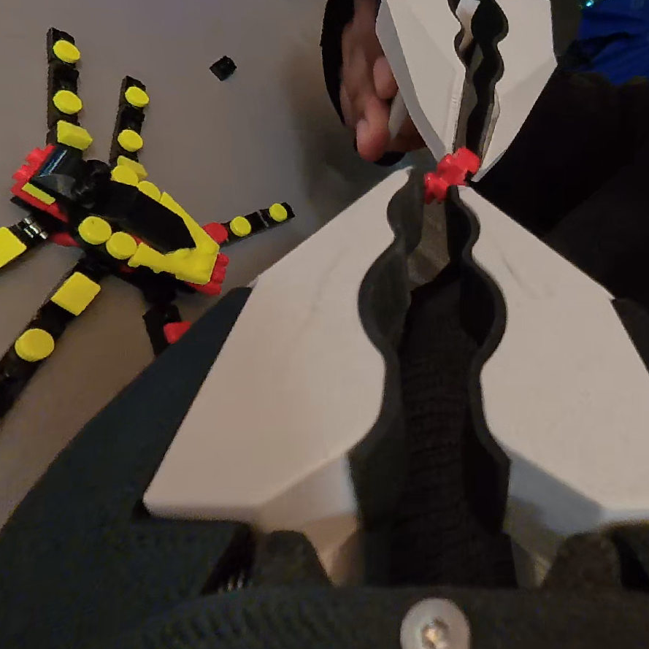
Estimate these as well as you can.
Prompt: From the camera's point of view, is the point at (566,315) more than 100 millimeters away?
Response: No

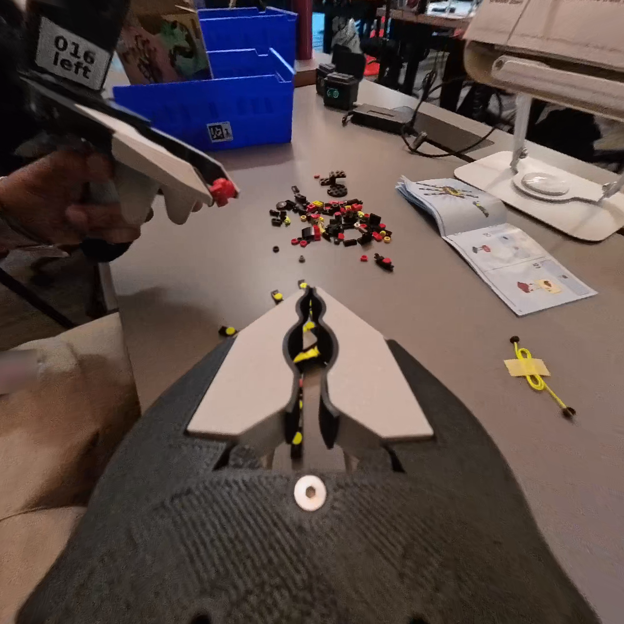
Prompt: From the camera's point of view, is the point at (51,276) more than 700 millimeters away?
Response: Yes

